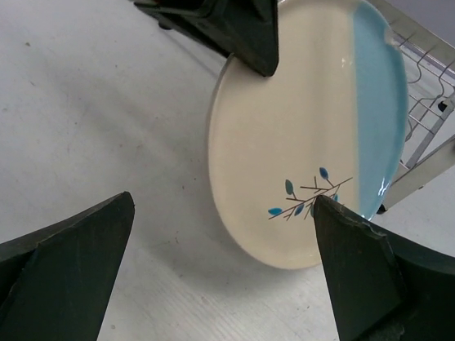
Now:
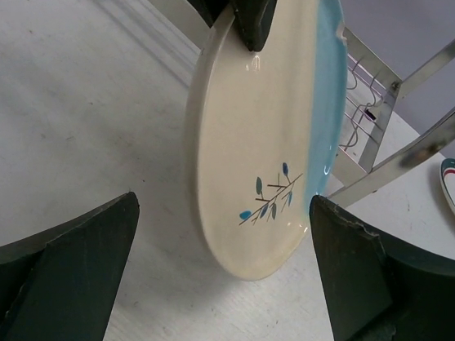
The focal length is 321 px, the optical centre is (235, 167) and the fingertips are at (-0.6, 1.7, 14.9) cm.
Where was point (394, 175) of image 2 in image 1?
[445, 166]
